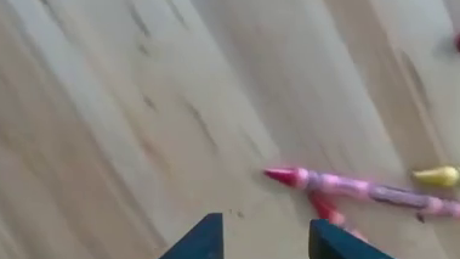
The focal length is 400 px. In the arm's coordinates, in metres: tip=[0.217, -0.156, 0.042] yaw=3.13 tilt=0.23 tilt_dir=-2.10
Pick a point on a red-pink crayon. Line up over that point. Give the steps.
Red-pink crayon: at (300, 178)
Going straight down, the gripper lands at: (249, 190)
Error right in the picture: about 0.020 m
Error up in the picture: about 0.004 m
Picture right, in the arm's axes = (cos(yaw), sin(yaw)) = (cos(3.13), sin(3.13)) = (-1.000, 0.012)
Picture up, in the arm's axes = (-sin(yaw), cos(yaw)) = (-0.012, -1.000)
Move = error right * picture right + error up * picture up = 0.020 * (-1.000, 0.012) + 0.004 * (-0.012, -1.000) = (-0.020, -0.004) m
Target = tip + move = (0.217, -0.156) + (-0.020, -0.004) = (0.197, -0.160) m
Distance to move = sqrt((-0.020)^2 + (-0.004)^2) = 0.02040 m
Already lined up (within 0.02 m)? 0.02040 >= 0.02, so no
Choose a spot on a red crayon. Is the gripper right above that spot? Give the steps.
Red crayon: at (322, 203)
Going straight down, the gripper lands at: (249, 190)
Error right in the picture: about 0.030 m
Error up in the picture: about -0.007 m
Picture right, in the arm's axes = (cos(yaw), sin(yaw)) = (cos(3.13), sin(3.13)) = (-1.000, 0.012)
Picture up, in the arm's axes = (-sin(yaw), cos(yaw)) = (-0.012, -1.000)
Move = error right * picture right + error up * picture up = 0.030 * (-1.000, 0.012) + (-0.007) * (-0.012, -1.000) = (-0.030, 0.007) m
Target = tip + move = (0.217, -0.156) + (-0.030, 0.007) = (0.187, -0.149) m
Distance to move = sqrt((-0.030)^2 + 0.007^2) = 0.031 m
Lined up (within 0.02 m)? 0.031 >= 0.02, so no
